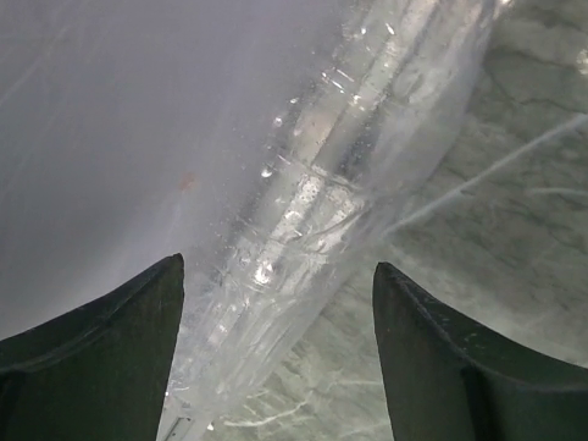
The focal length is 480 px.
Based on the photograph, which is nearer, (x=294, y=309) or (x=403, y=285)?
(x=403, y=285)

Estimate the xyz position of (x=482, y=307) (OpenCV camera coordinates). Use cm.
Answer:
(6.9, 3.2, 17.3)

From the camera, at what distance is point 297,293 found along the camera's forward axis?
20.2 centimetres

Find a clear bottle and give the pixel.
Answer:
[337, 163]

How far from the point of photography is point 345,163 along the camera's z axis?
0.176m

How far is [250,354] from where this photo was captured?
222mm

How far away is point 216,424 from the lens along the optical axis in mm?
254

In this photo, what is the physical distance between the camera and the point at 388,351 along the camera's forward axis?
0.407 feet

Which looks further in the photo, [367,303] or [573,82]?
[367,303]

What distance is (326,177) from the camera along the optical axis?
0.591ft

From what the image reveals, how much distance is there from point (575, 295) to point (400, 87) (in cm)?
9.1

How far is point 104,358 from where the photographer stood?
0.088 m

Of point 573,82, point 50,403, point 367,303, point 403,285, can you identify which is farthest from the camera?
point 367,303

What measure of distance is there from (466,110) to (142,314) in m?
0.116

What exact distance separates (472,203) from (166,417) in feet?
0.794

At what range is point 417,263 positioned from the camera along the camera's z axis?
0.584 feet

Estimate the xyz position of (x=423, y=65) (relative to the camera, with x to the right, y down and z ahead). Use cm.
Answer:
(4.3, -5.1, 15.5)
